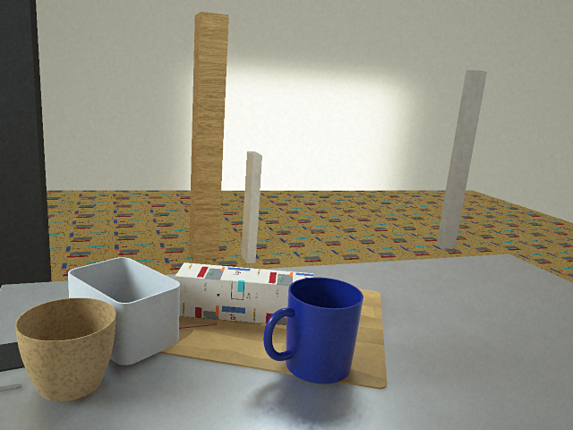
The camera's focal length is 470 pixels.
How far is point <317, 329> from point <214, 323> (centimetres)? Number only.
18.7
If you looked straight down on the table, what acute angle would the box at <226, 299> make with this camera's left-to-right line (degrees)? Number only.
2
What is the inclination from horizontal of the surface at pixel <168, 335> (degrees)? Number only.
90
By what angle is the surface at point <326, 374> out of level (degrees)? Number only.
87
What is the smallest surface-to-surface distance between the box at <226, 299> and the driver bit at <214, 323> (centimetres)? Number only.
1.2
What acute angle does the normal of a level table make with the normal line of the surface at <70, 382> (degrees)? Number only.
75
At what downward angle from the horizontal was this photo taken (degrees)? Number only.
15
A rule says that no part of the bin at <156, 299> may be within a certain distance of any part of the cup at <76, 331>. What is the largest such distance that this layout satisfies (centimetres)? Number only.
0.5
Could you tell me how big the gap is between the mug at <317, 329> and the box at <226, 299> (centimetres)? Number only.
4.7
